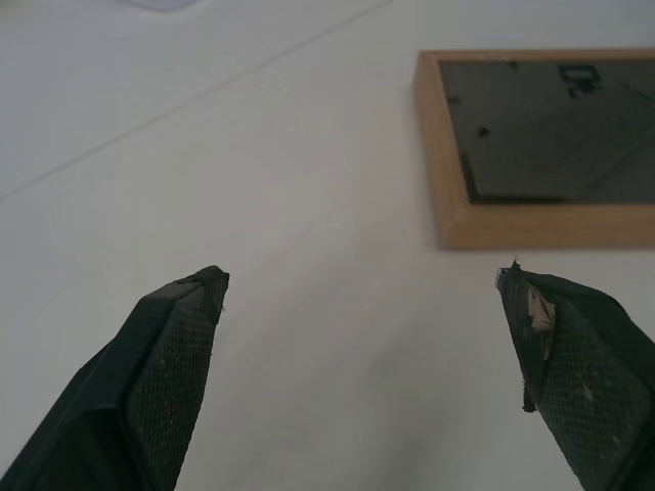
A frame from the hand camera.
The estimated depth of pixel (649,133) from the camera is 174 millimetres.
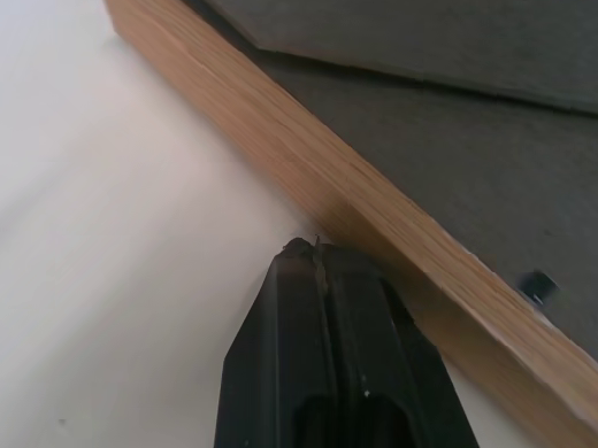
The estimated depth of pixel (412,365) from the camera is 63 millimetres.
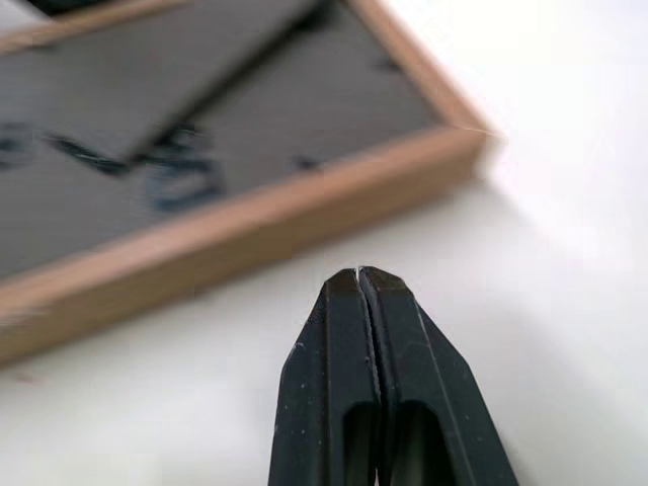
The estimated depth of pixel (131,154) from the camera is 123 millimetres.
